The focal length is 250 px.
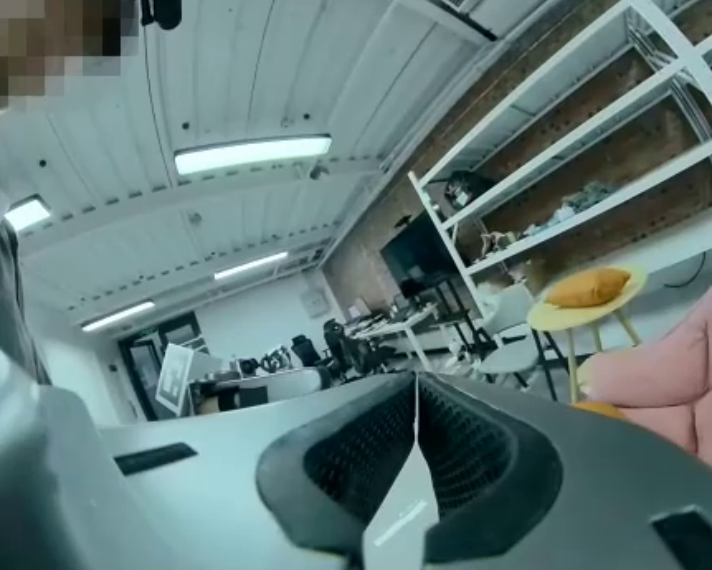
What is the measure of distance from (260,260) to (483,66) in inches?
162.53

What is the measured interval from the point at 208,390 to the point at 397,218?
3.445m

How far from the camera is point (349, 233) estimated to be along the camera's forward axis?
188.41 inches

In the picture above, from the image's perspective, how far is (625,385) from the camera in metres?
0.465

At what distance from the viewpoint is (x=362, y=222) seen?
167.40 inches

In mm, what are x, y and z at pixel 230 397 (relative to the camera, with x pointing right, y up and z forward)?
(-122, -107, 230)

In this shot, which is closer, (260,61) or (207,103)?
(260,61)

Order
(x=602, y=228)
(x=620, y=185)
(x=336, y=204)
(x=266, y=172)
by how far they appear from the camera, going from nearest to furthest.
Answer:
(x=620, y=185) < (x=602, y=228) < (x=266, y=172) < (x=336, y=204)

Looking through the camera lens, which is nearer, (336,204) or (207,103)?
(207,103)

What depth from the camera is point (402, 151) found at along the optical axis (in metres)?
2.679

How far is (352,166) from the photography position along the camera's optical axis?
3097 mm

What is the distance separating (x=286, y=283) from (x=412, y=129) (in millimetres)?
4564

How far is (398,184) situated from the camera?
3158 mm

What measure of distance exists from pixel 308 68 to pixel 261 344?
528.6 cm

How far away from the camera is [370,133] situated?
268.3cm

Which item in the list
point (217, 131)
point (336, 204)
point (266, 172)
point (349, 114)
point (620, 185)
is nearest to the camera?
point (620, 185)

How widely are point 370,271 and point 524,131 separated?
3399mm

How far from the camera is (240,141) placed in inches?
64.82

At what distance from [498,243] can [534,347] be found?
0.814m

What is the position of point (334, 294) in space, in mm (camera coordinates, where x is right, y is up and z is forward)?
(-533, -247, 6291)

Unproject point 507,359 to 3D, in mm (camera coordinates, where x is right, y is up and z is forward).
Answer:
(923, -496, 1353)

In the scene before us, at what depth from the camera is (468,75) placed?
162.7 cm

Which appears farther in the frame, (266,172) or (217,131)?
(266,172)
